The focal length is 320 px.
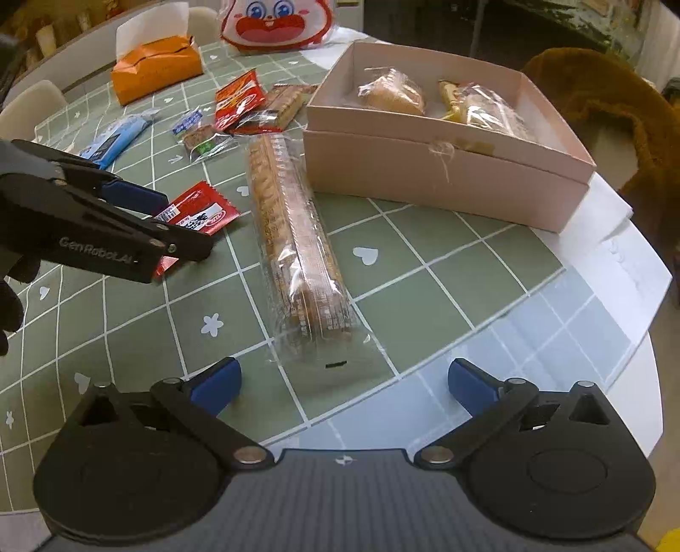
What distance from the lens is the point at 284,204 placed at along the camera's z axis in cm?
17.0

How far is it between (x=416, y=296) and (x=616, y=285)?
0.567ft

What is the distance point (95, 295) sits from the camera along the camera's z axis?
0.173 meters

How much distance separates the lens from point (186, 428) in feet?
0.206

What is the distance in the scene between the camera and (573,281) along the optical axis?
0.602 ft

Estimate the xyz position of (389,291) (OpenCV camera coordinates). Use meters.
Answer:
(0.025, 0.002, 0.177)

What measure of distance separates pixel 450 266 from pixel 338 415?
0.358 ft

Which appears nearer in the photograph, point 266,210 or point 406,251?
point 266,210

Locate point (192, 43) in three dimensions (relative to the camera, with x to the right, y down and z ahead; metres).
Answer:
(-0.246, -0.394, 0.352)

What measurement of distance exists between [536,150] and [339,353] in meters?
0.168

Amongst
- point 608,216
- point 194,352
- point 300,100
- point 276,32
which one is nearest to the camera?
point 194,352

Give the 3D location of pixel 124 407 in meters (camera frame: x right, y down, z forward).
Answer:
(-0.059, 0.031, 0.065)

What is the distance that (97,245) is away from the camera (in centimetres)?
10.1

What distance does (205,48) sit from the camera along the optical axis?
451mm

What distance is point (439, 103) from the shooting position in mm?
294

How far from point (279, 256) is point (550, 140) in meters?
0.249

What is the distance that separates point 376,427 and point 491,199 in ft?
0.535

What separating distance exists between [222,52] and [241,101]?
356 mm

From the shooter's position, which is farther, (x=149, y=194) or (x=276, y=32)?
(x=276, y=32)

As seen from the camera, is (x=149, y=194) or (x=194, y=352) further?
(x=149, y=194)

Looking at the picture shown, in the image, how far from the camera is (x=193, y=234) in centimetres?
16.8

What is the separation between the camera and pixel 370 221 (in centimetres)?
20.4

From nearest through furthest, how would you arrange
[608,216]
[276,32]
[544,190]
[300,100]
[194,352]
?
1. [194,352]
2. [544,190]
3. [608,216]
4. [300,100]
5. [276,32]
